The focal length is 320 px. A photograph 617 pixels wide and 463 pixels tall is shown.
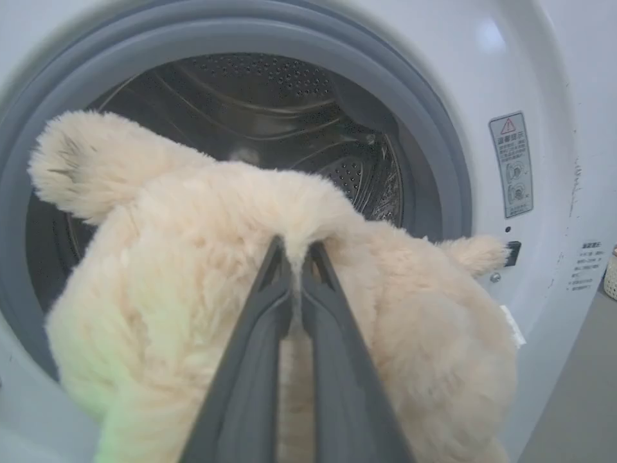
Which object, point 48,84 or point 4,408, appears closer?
point 48,84

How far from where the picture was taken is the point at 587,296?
0.28m

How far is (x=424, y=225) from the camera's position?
0.26 meters

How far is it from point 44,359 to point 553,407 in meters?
0.88

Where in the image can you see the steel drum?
[258, 96]

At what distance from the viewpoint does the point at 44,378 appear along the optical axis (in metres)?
0.23

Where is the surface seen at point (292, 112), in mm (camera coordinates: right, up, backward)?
(-28, 193, -503)

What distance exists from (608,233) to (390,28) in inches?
9.57

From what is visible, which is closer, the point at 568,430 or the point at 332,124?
the point at 332,124

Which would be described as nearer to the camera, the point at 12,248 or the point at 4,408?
the point at 12,248

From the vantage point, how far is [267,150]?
523 millimetres

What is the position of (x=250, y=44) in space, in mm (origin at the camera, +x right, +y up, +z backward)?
(-32, 102, -167)

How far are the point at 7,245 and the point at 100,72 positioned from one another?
12.1 cm

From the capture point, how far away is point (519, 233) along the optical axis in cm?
25.6

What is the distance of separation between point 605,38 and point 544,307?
0.21 metres

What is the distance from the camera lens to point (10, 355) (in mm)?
213

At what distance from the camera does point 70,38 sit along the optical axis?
15.3 cm

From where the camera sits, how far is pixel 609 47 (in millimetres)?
187
